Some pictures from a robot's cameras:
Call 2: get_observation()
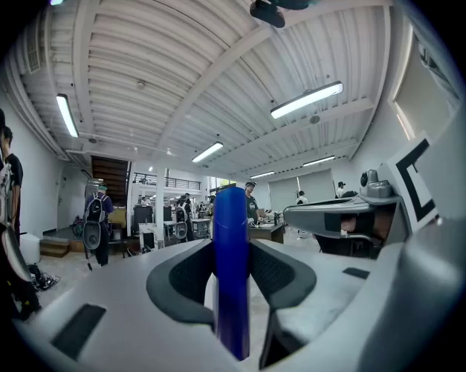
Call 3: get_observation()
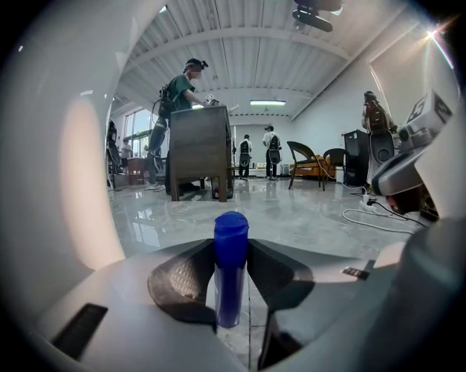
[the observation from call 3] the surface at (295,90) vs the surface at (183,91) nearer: The surface at (183,91).
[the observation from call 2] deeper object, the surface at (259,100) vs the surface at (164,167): The surface at (164,167).
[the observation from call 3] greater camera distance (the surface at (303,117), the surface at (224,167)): The surface at (303,117).
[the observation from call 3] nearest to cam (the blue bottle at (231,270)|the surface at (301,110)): The blue bottle at (231,270).
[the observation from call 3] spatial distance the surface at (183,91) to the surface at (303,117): 4.79 metres.
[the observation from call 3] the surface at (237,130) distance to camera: 4.69 metres.
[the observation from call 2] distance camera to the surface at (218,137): 2.67 metres.
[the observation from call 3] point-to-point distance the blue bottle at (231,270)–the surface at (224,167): 0.76 metres.
